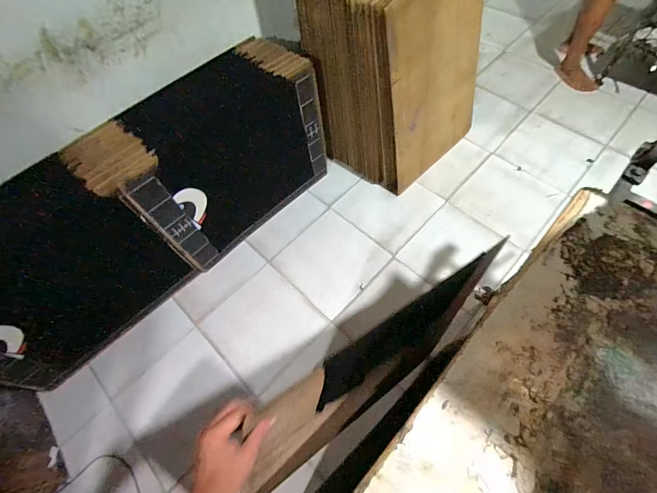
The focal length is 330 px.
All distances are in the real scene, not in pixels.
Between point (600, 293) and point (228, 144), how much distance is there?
130.8 centimetres

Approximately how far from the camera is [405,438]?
0.483 m

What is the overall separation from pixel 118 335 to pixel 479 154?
1.871 meters

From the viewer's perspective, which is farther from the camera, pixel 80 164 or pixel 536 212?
pixel 536 212

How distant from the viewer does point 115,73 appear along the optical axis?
1.045 metres

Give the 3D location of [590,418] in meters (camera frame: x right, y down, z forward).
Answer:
(0.389, 0.256, 0.484)

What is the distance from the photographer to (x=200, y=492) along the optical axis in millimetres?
392

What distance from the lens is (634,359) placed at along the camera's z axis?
515 millimetres

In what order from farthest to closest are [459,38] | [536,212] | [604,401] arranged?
[536,212] > [459,38] > [604,401]

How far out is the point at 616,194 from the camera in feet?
2.181

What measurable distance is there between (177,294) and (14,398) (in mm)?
604

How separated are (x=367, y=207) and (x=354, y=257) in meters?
0.269

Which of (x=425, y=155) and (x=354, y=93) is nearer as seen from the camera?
(x=354, y=93)

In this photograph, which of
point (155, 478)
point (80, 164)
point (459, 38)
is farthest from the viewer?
point (459, 38)

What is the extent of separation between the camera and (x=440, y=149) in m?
1.657

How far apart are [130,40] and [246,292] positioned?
3.122 feet

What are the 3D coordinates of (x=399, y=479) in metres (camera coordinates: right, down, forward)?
(0.100, 0.331, 0.463)

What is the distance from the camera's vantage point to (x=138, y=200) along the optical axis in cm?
105.9

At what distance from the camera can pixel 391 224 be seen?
153.1cm

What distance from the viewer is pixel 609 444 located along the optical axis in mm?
469

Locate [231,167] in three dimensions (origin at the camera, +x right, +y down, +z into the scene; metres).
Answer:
(-0.418, -0.341, 1.403)

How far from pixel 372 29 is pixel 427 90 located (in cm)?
39.9

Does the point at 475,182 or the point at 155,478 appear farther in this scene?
the point at 475,182
